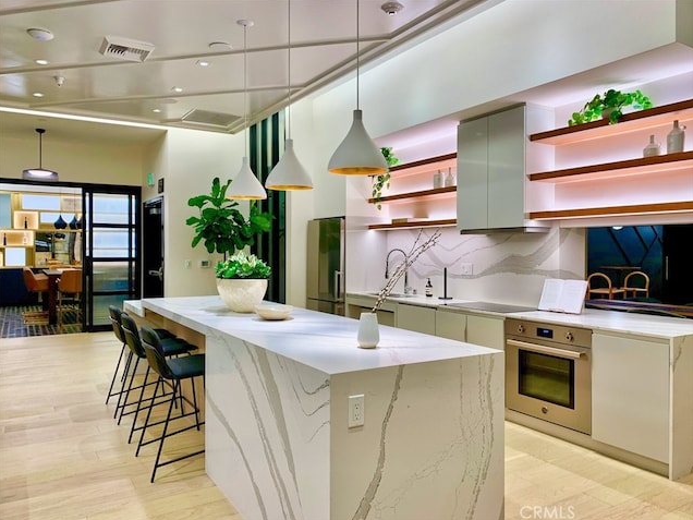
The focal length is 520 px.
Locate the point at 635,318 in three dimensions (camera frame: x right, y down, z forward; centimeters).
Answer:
(212, 43, 378)

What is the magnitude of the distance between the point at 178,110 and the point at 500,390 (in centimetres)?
524

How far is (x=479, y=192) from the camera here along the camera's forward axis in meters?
4.54

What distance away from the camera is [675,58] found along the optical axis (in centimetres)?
324

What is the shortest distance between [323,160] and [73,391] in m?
3.88

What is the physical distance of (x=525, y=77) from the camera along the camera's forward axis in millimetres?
3847

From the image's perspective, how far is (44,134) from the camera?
25.2ft

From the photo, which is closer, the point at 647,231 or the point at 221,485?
the point at 221,485

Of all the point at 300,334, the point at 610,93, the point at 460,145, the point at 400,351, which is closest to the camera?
the point at 400,351

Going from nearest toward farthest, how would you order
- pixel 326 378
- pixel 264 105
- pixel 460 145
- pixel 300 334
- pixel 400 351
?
pixel 326 378 < pixel 400 351 < pixel 300 334 < pixel 460 145 < pixel 264 105

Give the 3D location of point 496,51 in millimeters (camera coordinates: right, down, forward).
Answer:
(1189, -1652, 4096)

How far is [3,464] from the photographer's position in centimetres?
337

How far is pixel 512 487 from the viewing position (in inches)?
119

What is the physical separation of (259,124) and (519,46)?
4.33 metres

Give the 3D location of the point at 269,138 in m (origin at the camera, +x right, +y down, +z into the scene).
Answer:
(-1.08, -1.70, 7.23)

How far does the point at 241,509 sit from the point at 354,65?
3788mm

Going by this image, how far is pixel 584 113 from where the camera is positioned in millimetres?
3863

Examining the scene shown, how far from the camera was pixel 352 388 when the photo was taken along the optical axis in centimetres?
202

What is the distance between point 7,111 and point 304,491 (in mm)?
6667

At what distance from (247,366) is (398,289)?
3.64 metres

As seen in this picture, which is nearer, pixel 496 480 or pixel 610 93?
pixel 496 480

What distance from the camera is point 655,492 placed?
297cm

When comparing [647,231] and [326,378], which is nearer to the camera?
[326,378]
